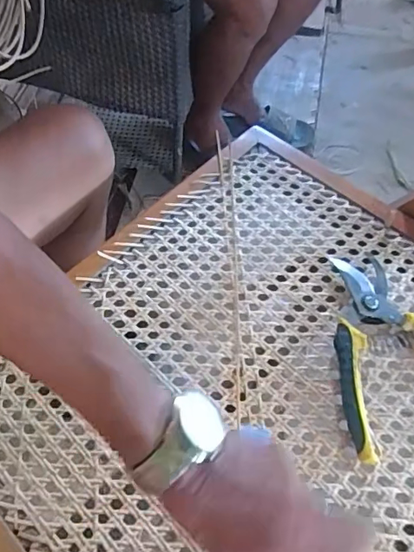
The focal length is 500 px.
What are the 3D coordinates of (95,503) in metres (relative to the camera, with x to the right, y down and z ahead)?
(-0.091, 0.178, 0.397)

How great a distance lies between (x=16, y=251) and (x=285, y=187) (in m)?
0.348

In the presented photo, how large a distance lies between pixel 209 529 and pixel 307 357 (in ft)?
0.633

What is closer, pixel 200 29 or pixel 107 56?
pixel 200 29

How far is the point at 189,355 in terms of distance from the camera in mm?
466

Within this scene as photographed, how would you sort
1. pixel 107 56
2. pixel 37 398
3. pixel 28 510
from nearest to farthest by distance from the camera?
pixel 28 510 → pixel 37 398 → pixel 107 56

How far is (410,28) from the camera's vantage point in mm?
1398

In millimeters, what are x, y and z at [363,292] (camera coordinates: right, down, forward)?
(140, 13, 498)

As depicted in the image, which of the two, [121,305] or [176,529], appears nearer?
[176,529]

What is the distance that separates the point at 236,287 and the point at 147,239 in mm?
103

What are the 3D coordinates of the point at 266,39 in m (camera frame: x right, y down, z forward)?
(0.113, -0.482, 1.003)

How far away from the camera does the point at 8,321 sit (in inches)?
11.98

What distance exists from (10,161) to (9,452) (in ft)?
0.950

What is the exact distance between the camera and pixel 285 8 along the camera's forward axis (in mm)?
955

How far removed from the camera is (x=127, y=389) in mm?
322

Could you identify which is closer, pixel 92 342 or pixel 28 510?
pixel 92 342

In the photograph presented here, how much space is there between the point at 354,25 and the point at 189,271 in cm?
123.1

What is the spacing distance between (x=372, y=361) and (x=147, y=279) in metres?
0.216

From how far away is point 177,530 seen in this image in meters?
0.399

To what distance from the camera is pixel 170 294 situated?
1.616 ft

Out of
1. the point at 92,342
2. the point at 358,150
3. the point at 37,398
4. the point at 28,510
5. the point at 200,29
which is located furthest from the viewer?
the point at 358,150

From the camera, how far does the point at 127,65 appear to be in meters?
0.900

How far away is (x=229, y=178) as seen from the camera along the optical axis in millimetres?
567
